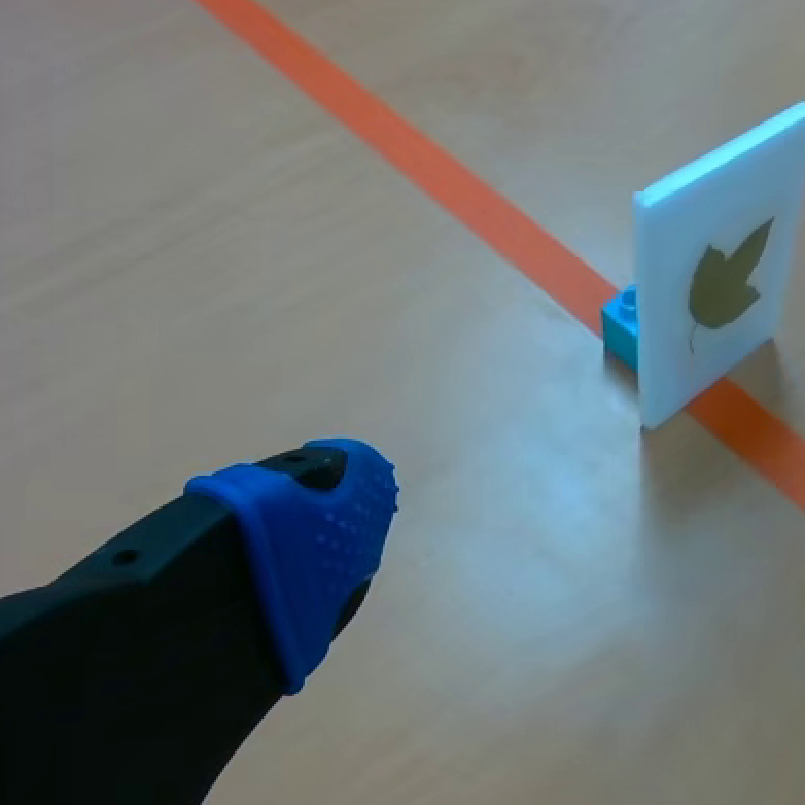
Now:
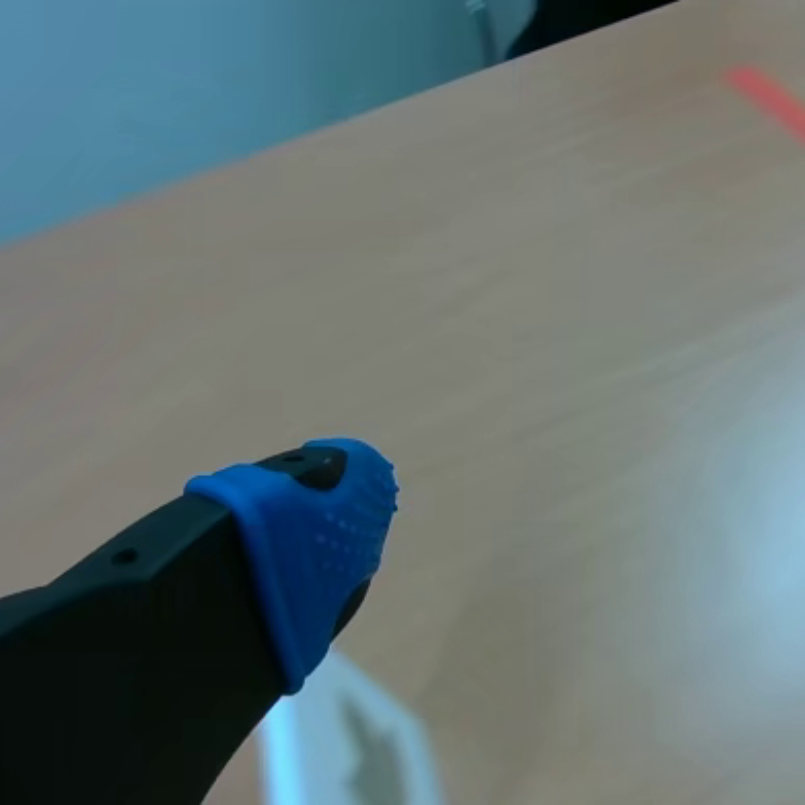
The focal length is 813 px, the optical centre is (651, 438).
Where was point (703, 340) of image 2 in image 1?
[85, 249]
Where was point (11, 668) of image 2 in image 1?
on the gripper
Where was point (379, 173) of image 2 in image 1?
out of view
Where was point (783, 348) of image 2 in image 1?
[181, 247]
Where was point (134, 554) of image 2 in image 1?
on the gripper
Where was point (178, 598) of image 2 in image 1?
on the gripper
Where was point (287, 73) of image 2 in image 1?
out of view
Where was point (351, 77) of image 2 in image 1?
out of view
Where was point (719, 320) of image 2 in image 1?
[108, 223]
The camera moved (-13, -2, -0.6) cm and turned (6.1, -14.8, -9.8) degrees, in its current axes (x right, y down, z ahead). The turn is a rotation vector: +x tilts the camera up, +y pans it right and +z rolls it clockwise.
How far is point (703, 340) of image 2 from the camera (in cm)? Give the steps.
Match in image 1: (85, 249)
Lens distortion: too large to triangulate
Depth by eye ≈ 33.5 cm
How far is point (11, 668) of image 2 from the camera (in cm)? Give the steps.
Match in image 1: it moves with the camera, so can't triangulate
Depth by eye ≈ 6.0 cm
